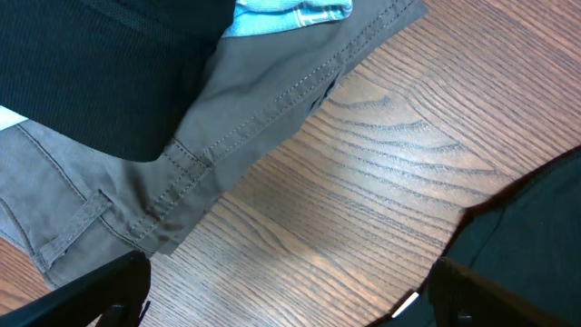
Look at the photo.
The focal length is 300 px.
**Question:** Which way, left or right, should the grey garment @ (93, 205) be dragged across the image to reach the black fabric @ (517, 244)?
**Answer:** Right

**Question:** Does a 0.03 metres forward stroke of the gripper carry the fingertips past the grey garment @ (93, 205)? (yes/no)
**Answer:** No

